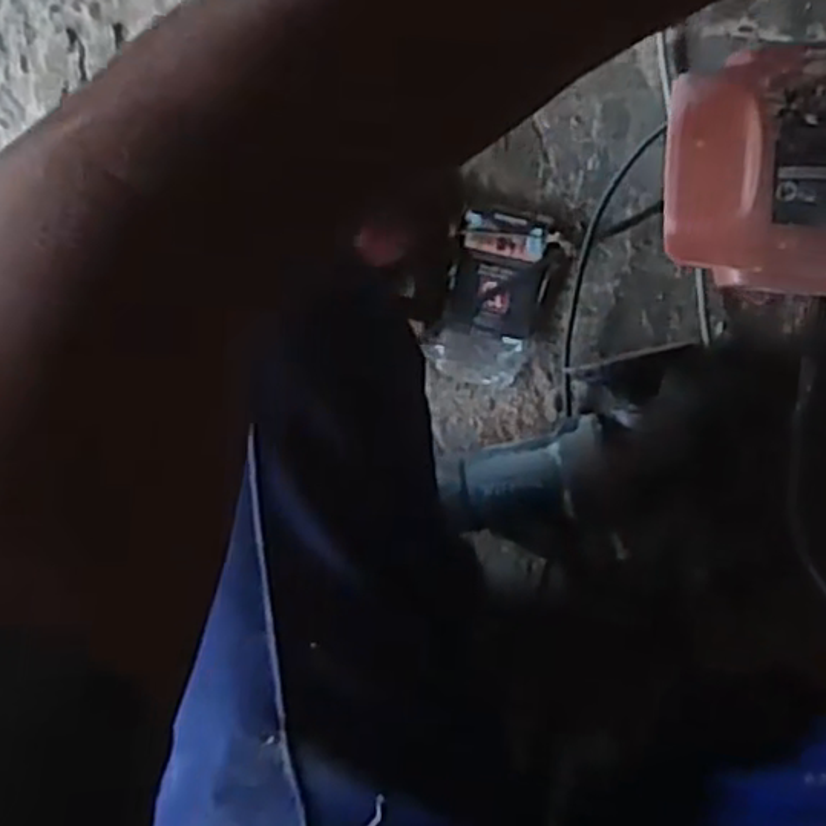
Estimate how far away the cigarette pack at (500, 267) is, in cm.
70.6
